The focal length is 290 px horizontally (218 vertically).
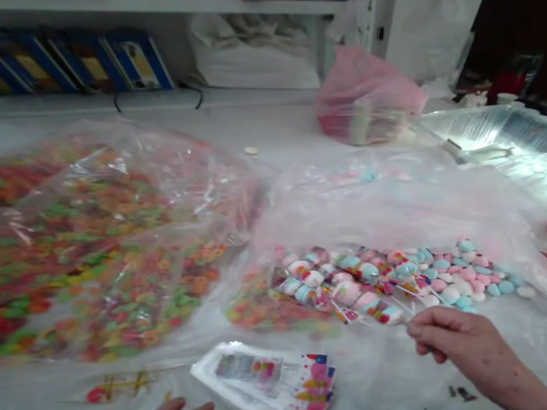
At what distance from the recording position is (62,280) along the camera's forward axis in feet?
1.648

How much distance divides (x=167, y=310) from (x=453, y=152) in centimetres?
61.6

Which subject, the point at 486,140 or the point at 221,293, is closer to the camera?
the point at 221,293

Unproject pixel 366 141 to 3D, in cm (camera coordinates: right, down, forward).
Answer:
(25.6, -23.1, 79.5)

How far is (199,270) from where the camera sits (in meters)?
0.475

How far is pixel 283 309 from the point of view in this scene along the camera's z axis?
387 millimetres

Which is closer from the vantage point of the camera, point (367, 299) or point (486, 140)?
point (367, 299)

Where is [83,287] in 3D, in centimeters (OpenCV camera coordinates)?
(-26.8, 16.5, 48.7)

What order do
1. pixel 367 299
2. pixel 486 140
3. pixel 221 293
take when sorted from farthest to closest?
pixel 486 140, pixel 221 293, pixel 367 299

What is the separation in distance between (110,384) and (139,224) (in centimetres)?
30.6

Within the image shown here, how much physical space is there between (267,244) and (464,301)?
31.7cm

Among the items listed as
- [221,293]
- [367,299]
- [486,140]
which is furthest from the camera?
[486,140]

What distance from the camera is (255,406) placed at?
293 mm

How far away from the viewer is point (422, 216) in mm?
432

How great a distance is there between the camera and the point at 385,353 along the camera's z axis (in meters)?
0.317

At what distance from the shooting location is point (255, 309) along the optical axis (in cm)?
38.5

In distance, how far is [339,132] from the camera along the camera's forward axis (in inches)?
32.59

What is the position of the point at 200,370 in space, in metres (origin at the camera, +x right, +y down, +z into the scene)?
(-0.087, 0.266, 0.345)

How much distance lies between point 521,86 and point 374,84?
0.903m

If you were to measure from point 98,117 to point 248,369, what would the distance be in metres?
1.052

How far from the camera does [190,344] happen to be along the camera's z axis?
376mm

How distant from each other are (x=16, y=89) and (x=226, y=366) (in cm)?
126.9
